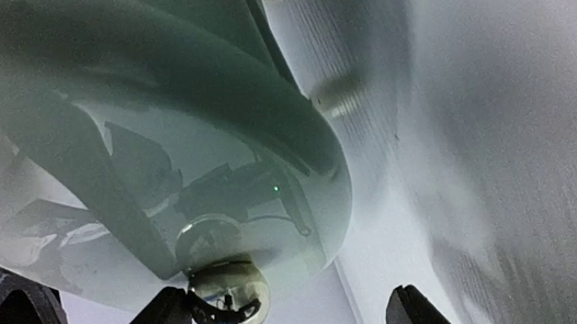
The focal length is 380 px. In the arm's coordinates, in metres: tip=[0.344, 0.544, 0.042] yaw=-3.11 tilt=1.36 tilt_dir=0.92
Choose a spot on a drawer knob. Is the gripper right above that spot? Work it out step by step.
Drawer knob: at (229, 295)
Going straight down, the gripper lands at: (434, 249)
Gap right in the picture ~ -0.010 m
Gap up in the picture ~ 0.007 m (measured parallel to the ground, though from here the point appears below the landing spot)
Picture right, in the arm's axes = (cos(yaw), sin(yaw)) = (cos(-3.11), sin(-3.11)) = (-1.000, -0.032)
Picture up, in the arm's axes = (-sin(yaw), cos(yaw)) = (0.032, -1.000)
Move = gap right * picture right + gap up * picture up = -0.010 * (-1.000, -0.032) + 0.007 * (0.032, -1.000) = (0.010, -0.007) m
Target = tip + move = (0.344, 0.544) + (0.010, -0.007) = (0.354, 0.537) m
Length of the move = sqrt(0.010**2 + (-0.007)**2) = 0.012 m
Lined up (within 0.02 m)? 0.012 < 0.02, so yes
